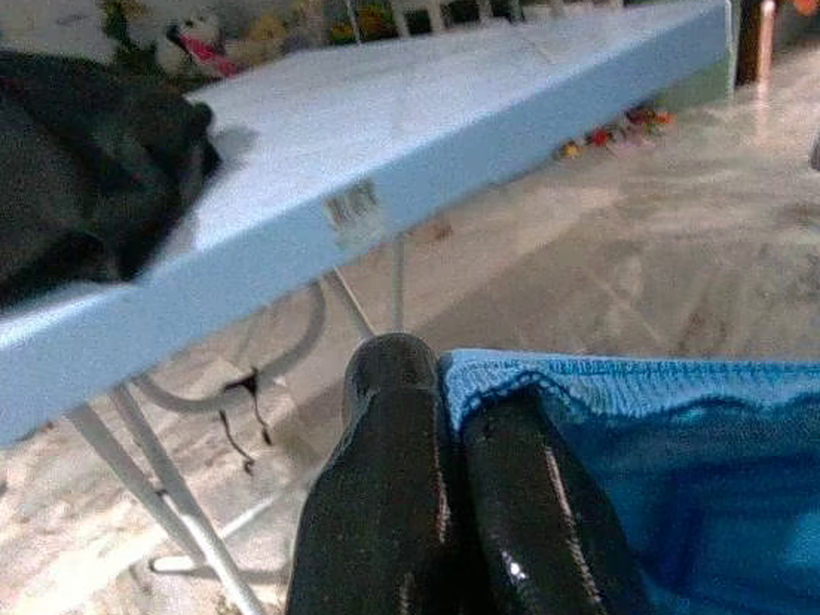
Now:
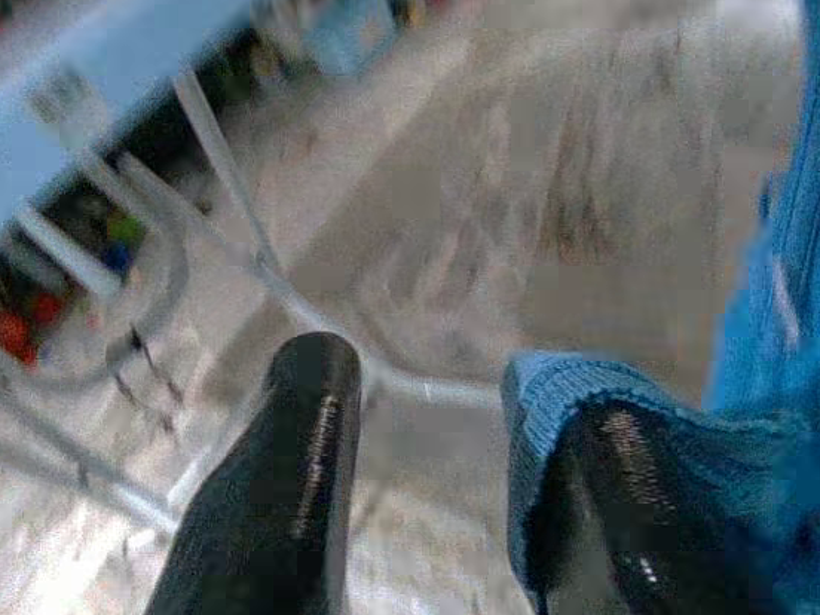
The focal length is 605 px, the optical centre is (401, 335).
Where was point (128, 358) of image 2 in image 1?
[238, 396]
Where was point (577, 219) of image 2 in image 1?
hidden
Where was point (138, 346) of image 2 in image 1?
[253, 389]
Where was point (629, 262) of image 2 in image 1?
hidden
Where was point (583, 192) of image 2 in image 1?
hidden
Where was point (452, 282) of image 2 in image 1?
hidden
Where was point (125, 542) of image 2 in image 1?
[153, 560]
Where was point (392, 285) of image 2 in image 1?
hidden
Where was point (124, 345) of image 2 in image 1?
[241, 384]
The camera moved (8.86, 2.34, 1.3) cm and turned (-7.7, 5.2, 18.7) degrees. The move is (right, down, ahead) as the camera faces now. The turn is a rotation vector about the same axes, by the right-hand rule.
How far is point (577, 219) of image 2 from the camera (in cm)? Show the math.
In image 1: hidden, so can't triangulate
Estimated depth ≈ 113.5 cm
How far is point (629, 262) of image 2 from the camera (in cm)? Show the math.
In image 1: hidden, so can't triangulate
Estimated depth ≈ 101.1 cm
